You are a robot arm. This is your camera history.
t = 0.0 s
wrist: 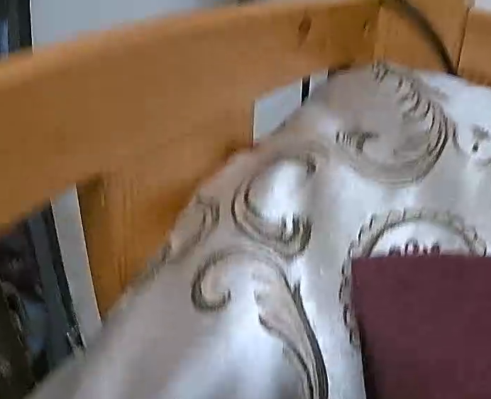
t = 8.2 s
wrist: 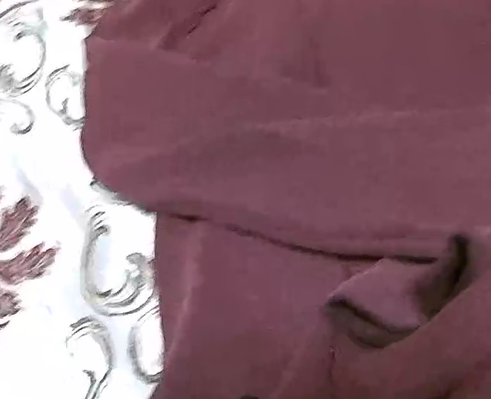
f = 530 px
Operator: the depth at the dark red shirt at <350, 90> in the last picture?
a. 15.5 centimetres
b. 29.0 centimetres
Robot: b. 29.0 centimetres
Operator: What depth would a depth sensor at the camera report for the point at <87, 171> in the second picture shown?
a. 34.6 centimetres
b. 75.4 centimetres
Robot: a. 34.6 centimetres
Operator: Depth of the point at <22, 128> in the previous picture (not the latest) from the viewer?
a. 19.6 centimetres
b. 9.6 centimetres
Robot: a. 19.6 centimetres
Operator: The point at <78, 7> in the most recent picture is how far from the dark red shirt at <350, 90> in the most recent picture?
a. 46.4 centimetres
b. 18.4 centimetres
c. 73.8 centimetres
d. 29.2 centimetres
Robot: d. 29.2 centimetres
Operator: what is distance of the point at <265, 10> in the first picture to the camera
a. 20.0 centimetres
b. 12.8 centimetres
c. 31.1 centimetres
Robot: c. 31.1 centimetres
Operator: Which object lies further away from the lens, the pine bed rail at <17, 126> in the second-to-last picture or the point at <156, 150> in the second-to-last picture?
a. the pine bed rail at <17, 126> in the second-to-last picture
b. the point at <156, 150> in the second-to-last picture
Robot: b. the point at <156, 150> in the second-to-last picture
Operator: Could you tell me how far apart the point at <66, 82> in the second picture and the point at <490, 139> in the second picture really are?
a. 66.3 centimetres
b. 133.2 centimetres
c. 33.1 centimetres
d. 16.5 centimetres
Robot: c. 33.1 centimetres
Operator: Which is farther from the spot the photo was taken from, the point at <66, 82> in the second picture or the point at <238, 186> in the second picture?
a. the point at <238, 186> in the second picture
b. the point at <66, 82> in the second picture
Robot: b. the point at <66, 82> in the second picture
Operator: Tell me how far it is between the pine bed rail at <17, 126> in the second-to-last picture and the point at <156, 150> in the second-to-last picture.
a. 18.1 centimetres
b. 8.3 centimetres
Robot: b. 8.3 centimetres
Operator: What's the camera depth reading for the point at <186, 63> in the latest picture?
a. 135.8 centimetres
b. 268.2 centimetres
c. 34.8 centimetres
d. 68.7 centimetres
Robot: c. 34.8 centimetres
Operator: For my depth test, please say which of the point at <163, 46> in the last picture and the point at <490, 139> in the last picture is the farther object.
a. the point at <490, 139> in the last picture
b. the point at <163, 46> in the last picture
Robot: b. the point at <163, 46> in the last picture
